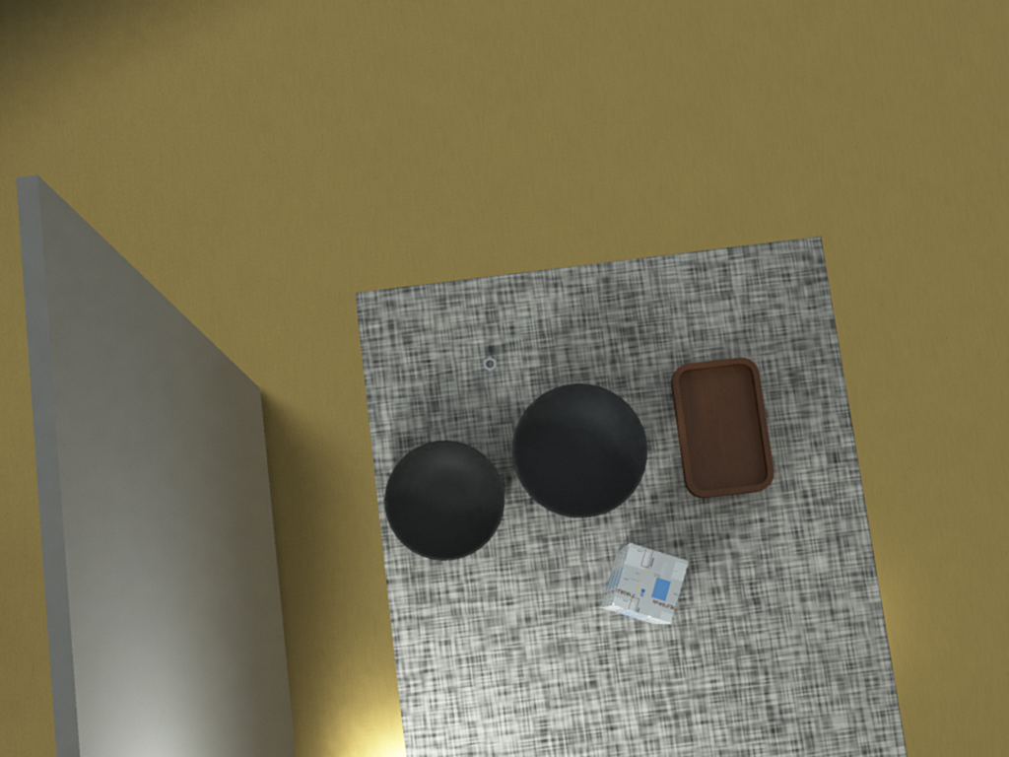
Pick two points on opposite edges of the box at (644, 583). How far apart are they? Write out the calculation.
Physical span ~ 7.7 cm
Endpoints: (635, 617), (655, 550)
Span in the image = sqrt((655 - 635)**2 + (617 - 550)**2) = 70 px
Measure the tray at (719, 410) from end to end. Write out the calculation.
Physical span ~ 17.1 cm
Endpoints: (713, 361), (731, 494)
Span in the image = sqrt((731 - 713)**2 + (494 - 361)**2) = 134 px
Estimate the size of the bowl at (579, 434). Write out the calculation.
Physical span ~ 16.7 cm
Endpoints: (579, 383), (579, 517)
Span in the image = 517 - 383 = 134 px
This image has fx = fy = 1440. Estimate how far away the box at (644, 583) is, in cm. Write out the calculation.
Depth = focal length * physical span / span in the image = 1440 * 7.7 / 70 = 158.4 cm
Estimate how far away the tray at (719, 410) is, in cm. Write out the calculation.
Depth = focal length * physical span / span in the image = 1440 * 17.1 / 134 = 183.8 cm
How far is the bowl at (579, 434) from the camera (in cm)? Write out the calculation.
Depth = focal length * physical span / span in the image = 1440 * 16.7 / 134 = 179.5 cm
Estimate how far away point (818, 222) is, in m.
2.559
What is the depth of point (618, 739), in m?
1.773
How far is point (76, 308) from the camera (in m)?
1.393
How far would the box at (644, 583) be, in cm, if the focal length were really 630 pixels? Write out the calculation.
Depth = focal length * physical span / span in the image = 630 * 7.7 / 70 = 69.3 cm
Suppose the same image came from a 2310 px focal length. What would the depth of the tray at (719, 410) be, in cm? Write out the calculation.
Depth = focal length * physical span / span in the image = 2310 * 17.1 / 134 = 294.8 cm
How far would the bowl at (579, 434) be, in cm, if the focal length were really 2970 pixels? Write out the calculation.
Depth = focal length * physical span / span in the image = 2970 * 16.7 / 134 = 370.1 cm
